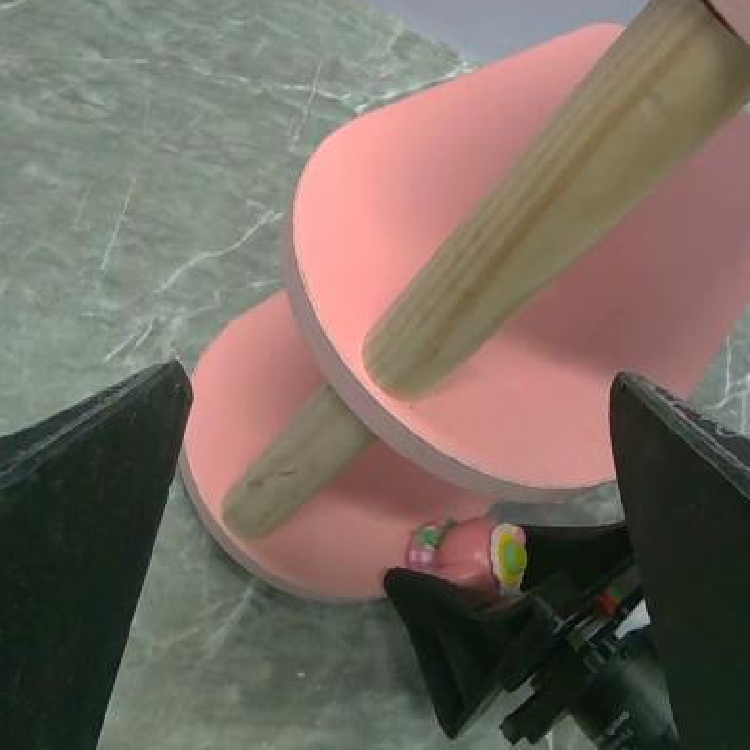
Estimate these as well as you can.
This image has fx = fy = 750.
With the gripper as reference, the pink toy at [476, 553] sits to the right.
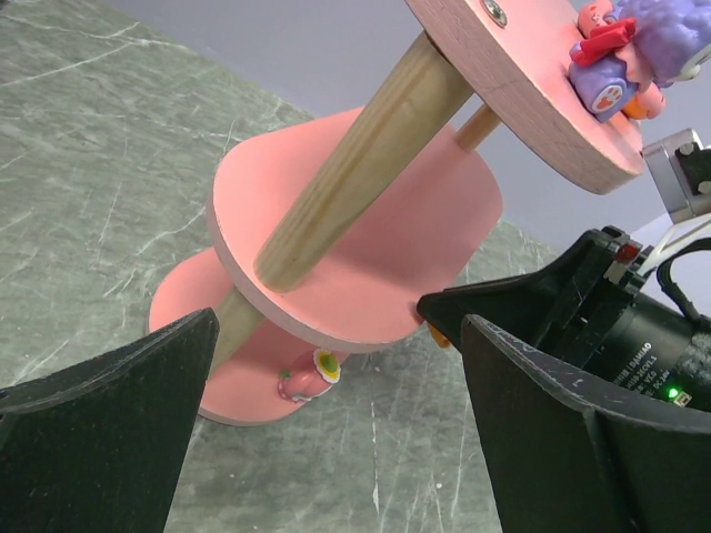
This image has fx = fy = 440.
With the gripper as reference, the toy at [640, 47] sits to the right.
